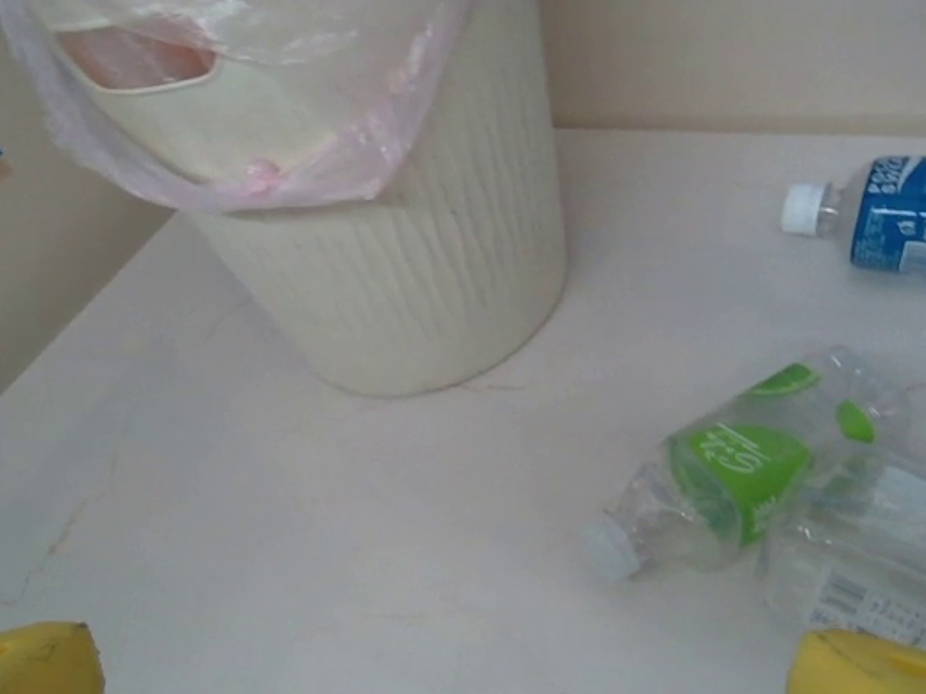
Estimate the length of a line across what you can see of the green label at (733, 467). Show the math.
True size: about 5.0 cm
Edge pixels: (703, 515), (761, 427)
Size in the image = sqrt((761 - 703)^2 + (515 - 427)^2) = 105 px
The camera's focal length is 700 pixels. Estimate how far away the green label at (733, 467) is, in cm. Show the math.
Depth = focal length * true size / size in the image = 700 * 5.0 / 105 = 33.3 cm
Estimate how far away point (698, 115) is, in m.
0.56
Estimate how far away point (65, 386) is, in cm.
61.9
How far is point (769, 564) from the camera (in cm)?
29.5
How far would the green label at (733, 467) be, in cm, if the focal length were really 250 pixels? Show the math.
Depth = focal length * true size / size in the image = 250 * 5.0 / 105 = 11.9 cm
